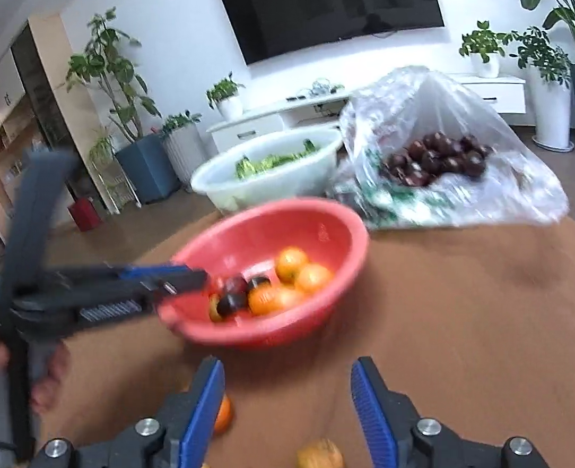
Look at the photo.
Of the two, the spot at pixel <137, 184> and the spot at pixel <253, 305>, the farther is the spot at pixel <137, 184>.
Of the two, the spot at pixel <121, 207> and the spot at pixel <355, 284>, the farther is the spot at pixel <121, 207>.
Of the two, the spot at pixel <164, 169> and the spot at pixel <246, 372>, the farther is the spot at pixel <164, 169>.
